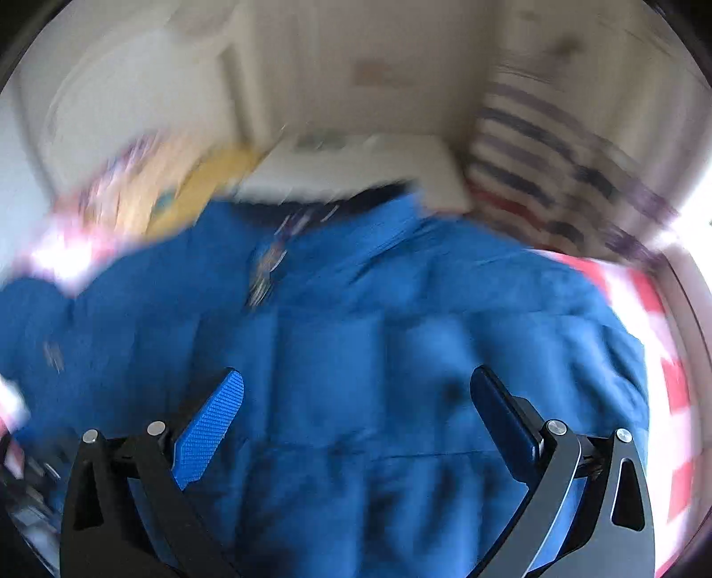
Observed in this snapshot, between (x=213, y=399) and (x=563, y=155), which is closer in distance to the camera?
(x=213, y=399)

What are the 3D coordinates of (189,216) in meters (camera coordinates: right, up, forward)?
(-0.417, 0.191, 0.570)

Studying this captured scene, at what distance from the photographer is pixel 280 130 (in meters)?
0.776

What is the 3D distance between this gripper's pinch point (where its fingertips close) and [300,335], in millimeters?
33

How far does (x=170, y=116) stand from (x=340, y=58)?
2.108 ft

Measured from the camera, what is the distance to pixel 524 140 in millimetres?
414

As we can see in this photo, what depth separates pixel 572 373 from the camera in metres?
0.102

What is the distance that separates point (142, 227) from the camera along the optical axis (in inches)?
22.11

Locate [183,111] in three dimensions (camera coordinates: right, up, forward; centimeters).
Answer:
(-61.3, 64.3, 65.9)

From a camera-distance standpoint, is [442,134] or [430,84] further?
[442,134]

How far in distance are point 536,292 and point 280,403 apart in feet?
0.522

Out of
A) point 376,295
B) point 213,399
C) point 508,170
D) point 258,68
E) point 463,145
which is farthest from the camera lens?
point 463,145

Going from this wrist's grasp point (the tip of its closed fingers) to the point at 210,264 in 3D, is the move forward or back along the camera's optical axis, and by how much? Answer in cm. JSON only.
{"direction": "forward", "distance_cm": 5.7}

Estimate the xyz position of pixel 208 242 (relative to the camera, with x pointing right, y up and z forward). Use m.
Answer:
(-0.124, 0.043, 0.202)

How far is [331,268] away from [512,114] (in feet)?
1.757

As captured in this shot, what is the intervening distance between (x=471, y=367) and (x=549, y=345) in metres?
0.045

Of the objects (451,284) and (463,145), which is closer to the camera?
(451,284)

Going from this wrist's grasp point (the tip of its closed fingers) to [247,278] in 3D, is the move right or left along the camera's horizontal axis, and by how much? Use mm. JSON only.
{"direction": "left", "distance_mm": 75}

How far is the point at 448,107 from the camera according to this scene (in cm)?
66.6

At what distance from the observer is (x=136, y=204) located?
1.741ft

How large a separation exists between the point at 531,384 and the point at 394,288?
93mm

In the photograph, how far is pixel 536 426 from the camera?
6.3 cm

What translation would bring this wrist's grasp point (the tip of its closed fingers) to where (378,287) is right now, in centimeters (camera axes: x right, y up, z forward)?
(1.1, 4.0, 3.0)

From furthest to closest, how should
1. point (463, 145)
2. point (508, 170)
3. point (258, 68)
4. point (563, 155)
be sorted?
point (463, 145) > point (258, 68) > point (508, 170) > point (563, 155)

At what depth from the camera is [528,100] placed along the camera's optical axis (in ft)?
1.174

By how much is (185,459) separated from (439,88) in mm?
922

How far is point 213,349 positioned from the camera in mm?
127
